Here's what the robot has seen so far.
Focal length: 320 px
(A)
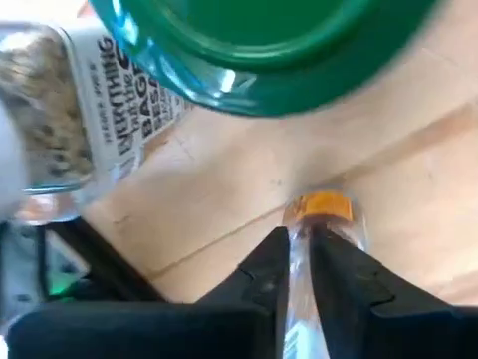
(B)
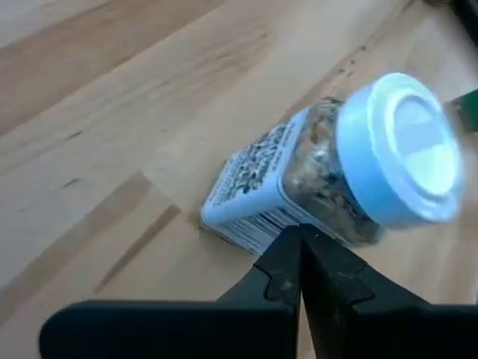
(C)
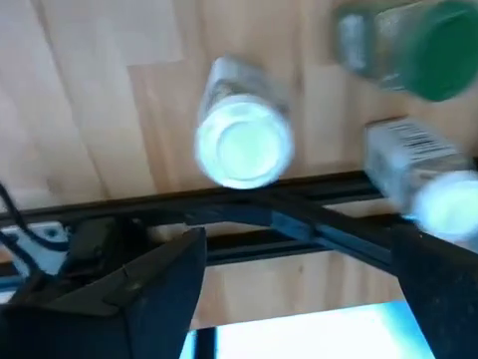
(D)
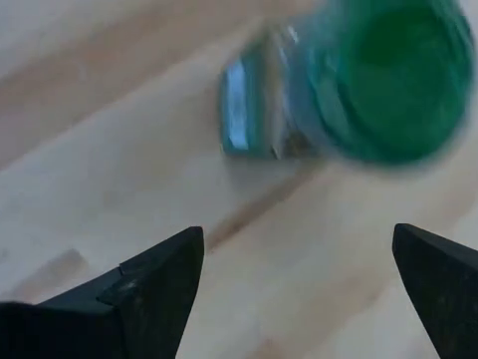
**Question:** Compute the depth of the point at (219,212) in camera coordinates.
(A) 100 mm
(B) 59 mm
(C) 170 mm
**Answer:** (C) 170 mm

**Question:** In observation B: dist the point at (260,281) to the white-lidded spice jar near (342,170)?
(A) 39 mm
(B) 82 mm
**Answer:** (A) 39 mm

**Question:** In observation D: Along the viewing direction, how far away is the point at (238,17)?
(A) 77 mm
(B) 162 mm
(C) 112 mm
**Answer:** (B) 162 mm

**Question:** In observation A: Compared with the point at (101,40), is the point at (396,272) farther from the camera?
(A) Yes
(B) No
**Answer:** (A) Yes

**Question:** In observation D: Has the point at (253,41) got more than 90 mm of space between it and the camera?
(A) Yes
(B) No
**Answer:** (A) Yes

